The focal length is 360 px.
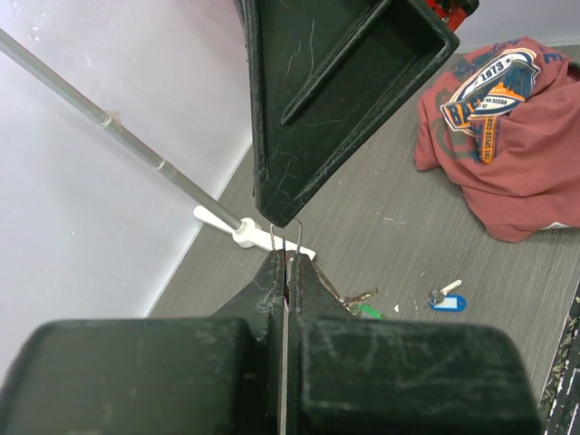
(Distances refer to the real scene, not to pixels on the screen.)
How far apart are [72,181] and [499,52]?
76.1cm

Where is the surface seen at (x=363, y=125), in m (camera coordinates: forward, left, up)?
(0.117, -0.024, 0.031)

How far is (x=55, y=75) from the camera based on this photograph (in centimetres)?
43.2

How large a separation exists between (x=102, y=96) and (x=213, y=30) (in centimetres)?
29.3

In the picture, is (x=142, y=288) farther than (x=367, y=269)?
Yes

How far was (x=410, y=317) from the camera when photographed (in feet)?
1.672

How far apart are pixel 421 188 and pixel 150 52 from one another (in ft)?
1.923

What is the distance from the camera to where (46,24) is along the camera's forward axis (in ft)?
1.907

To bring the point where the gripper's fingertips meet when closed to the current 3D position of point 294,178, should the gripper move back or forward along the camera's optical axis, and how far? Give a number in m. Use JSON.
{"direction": "back", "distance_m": 0.029}

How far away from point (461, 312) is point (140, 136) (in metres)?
0.668

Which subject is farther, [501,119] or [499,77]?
[499,77]

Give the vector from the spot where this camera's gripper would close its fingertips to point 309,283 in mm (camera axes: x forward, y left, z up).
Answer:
(-43, -8, -2)

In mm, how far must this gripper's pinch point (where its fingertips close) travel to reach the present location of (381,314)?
428

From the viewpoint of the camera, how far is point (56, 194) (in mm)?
647

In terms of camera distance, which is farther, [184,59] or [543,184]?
[184,59]

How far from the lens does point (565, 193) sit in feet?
1.451

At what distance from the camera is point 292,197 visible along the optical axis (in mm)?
123

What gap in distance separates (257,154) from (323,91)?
29 millimetres

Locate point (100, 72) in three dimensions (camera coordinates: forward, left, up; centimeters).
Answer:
(65.1, 35.3, 27.3)

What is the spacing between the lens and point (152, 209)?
2.589ft

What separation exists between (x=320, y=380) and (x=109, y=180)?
2.540ft

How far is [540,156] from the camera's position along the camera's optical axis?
47.2 cm

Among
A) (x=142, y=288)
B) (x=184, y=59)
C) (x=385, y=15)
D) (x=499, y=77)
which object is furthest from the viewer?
(x=142, y=288)

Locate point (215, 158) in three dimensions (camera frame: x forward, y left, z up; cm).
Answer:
(87.2, 18.4, 15.0)

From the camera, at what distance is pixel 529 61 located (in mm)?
504

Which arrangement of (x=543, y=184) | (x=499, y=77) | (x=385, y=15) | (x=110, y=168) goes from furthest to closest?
(x=110, y=168)
(x=499, y=77)
(x=543, y=184)
(x=385, y=15)

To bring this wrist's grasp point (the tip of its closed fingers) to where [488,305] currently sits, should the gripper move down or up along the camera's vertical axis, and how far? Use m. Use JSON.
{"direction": "down", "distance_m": 0.097}
